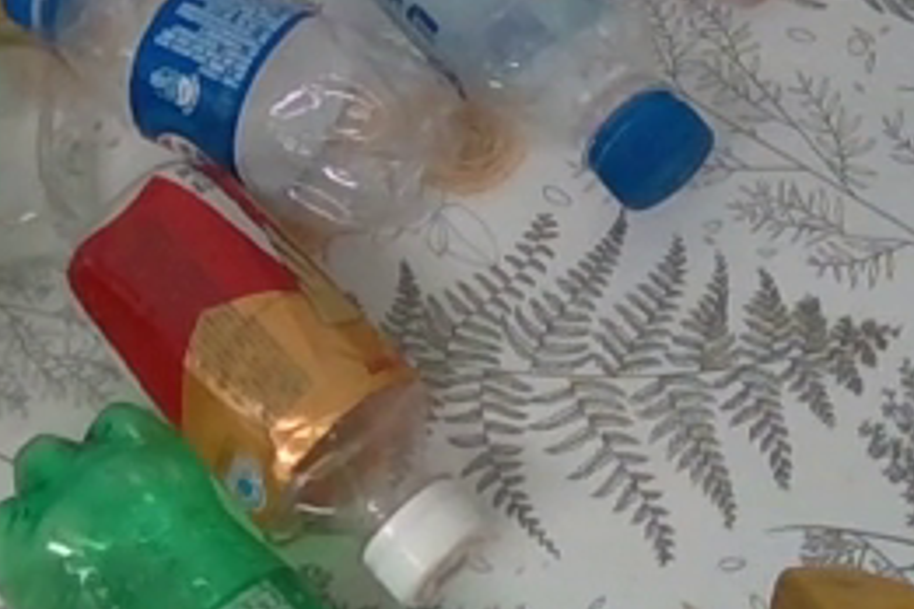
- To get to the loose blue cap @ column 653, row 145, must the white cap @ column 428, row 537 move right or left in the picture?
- right
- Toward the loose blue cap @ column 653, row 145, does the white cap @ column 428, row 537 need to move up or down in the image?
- up
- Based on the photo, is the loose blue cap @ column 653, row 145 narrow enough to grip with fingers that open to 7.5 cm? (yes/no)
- yes
